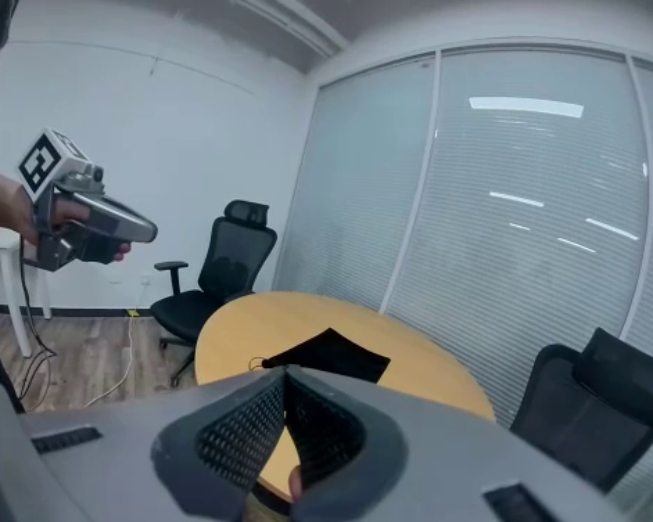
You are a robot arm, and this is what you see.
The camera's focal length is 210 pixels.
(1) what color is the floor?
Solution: The floor is a greyish brown.
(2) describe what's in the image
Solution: A wide-angle gripper view of an office room with a round wooden table holding a flat black item, two black mesh chairs, frosted or blind-covered glass panels, and a hand on the left holding a grey device with a marker cube on it.
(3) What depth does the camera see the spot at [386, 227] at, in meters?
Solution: 1.194
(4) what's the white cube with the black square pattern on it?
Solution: It's a fiducial marker cube, mounted on the handheld device.
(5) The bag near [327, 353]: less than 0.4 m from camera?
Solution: no
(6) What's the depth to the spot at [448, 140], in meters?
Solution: 0.957
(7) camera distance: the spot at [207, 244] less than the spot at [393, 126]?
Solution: no
